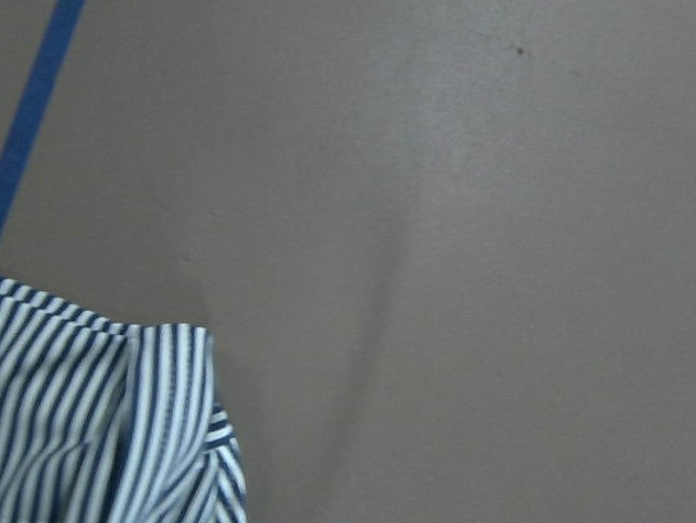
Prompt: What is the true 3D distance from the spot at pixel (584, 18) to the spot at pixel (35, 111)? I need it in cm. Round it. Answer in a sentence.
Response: The spot at pixel (35, 111) lies at a distance from the spot at pixel (584, 18) of about 25 centimetres.

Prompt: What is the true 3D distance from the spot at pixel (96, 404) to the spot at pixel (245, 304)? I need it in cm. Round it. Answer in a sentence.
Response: The spot at pixel (245, 304) lies at a distance from the spot at pixel (96, 404) of about 7 centimetres.

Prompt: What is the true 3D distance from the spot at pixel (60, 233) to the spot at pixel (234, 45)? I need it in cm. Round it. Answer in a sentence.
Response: The spot at pixel (234, 45) lies at a distance from the spot at pixel (60, 233) of about 10 centimetres.

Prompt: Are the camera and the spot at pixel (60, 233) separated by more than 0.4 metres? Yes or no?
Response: No.

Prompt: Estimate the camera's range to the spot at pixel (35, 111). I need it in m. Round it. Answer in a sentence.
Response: The spot at pixel (35, 111) is at a depth of 0.23 metres.

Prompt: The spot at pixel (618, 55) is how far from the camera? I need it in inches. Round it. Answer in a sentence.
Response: The camera sees the spot at pixel (618, 55) at a depth of 11 inches.

